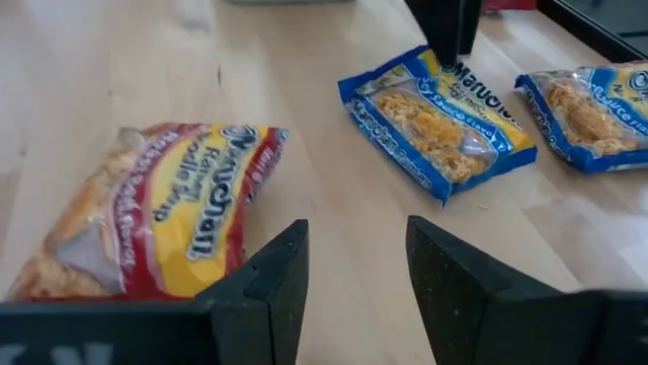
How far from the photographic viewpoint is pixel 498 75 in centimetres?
36.1

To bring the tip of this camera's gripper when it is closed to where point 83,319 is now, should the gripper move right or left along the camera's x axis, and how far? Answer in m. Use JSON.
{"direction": "left", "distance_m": 0.037}

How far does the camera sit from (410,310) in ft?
0.626

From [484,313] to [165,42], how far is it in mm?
354

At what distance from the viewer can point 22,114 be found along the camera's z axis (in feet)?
0.793

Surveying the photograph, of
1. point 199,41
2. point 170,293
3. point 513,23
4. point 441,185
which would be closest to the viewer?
point 170,293

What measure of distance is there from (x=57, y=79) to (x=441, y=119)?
0.311 meters

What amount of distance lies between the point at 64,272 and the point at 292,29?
0.308 metres

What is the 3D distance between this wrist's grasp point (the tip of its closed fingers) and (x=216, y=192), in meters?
0.087

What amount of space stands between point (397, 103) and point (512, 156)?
0.327 feet

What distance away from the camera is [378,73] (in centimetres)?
27.9

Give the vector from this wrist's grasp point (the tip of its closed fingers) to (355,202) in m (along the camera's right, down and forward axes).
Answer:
(0.012, -0.004, 0.123)

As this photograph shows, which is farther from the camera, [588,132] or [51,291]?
[588,132]

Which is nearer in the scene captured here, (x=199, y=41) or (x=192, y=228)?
(x=192, y=228)

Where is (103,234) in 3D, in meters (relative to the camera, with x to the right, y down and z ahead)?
(-0.103, 0.025, 0.153)

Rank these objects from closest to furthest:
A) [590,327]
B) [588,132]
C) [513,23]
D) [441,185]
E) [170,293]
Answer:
[590,327]
[170,293]
[441,185]
[588,132]
[513,23]

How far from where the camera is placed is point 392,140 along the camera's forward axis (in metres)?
0.256

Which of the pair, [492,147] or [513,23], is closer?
[492,147]

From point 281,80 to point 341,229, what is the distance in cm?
16.1

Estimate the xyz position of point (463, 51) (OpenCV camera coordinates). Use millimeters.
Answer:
(137, -128, 321)

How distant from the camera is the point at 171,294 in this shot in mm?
148

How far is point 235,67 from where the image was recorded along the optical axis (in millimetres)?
308

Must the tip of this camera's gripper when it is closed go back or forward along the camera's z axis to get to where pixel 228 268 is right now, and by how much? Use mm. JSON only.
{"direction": "forward", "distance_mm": 34}

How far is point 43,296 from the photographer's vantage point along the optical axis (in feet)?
0.495

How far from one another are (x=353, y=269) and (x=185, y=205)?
104mm

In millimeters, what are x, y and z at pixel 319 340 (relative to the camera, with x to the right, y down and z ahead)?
(-2, 84, 175)

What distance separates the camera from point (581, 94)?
0.292m
